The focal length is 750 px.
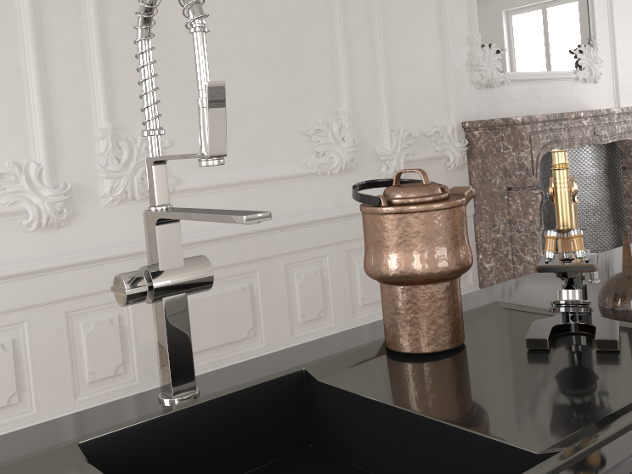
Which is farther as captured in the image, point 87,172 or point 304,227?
point 304,227

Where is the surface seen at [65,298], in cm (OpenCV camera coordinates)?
(-109, 26, 336)

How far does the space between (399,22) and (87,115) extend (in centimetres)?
205

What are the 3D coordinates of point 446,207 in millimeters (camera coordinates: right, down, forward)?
(196, -44, 1122)

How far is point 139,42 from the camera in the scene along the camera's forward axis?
1.02m

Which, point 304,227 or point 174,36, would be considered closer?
point 174,36

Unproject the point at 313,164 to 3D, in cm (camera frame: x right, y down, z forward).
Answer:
(-1, -40, 411)

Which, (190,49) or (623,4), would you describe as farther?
(623,4)

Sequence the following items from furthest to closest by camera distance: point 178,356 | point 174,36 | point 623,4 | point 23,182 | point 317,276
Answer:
1. point 623,4
2. point 317,276
3. point 174,36
4. point 23,182
5. point 178,356

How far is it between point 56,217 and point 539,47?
3668 mm

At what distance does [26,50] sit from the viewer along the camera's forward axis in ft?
10.5

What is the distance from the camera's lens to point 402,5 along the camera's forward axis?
4.49 meters

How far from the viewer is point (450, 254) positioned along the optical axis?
113 cm

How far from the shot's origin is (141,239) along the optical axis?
3572 millimetres

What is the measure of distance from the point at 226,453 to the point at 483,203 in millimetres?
4006

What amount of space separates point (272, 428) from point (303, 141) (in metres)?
3.09

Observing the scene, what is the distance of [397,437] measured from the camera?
3.27 feet

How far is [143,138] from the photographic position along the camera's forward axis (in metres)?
3.52

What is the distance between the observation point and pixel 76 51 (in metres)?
3.33

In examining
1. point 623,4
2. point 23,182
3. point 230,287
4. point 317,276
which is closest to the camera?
point 23,182

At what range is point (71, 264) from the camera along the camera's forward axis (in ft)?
11.0

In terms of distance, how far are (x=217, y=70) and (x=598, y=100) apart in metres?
3.43

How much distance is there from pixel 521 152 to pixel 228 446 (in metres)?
3.83
